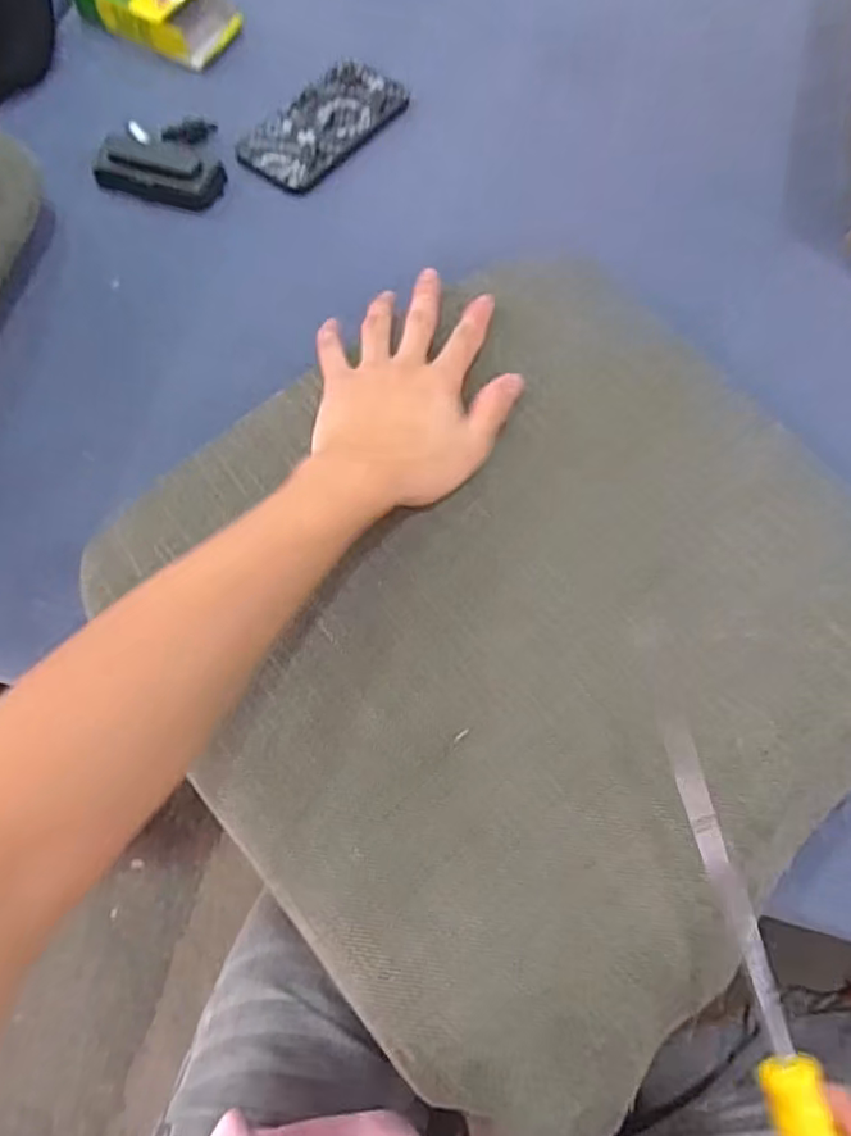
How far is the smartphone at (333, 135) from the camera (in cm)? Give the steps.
Edge pixels: (261, 177), (383, 74)
Actual size across the view ≈ 14.3 cm
Apparent size = √((383 - 261)² + (177 - 74)²) = 160 px
Focal length ≈ 760 px
Depth = focal length · actual size / apparent size = 760 · 14.3 / 160 = 67.9 cm
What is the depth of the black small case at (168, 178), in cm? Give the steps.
Edge pixels: (95, 157), (224, 187)
Actual size across the view ≈ 11.4 cm
Apparent size = √((224 - 95)² + (187 - 157)²) = 132 px
Depth = focal length · actual size / apparent size = 760 · 11.4 / 132 = 65.6 cm
